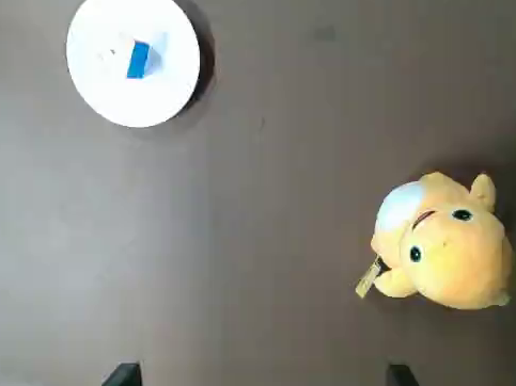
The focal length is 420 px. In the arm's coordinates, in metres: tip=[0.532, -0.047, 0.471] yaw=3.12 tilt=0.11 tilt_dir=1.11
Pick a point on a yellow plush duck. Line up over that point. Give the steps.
Yellow plush duck: pixel (441, 243)
Spot straight below the gripper: (301, 190)
Offset right in the picture ~ 0.144 m
Offset up in the picture ~ -0.022 m
Picture right, in the arm's axes = (cos(yaw), sin(yaw)) = (cos(3.12), sin(3.12)) = (-1.000, 0.022)
Picture up, in the arm's axes = (-sin(yaw), cos(yaw)) = (-0.022, -1.000)
Move = offset right * picture right + offset up * picture up = 0.144 * (-1.000, 0.022) + (-0.022) * (-0.022, -1.000) = (-0.144, 0.025) m
New position = tip + move = (0.532, -0.047) + (-0.144, 0.025) = (0.388, -0.022) m
Distance to move = sqrt((-0.144)**2 + 0.025**2) = 0.146 m
Lined up before the move (within 0.02 m)? 0.146 >= 0.02, so no
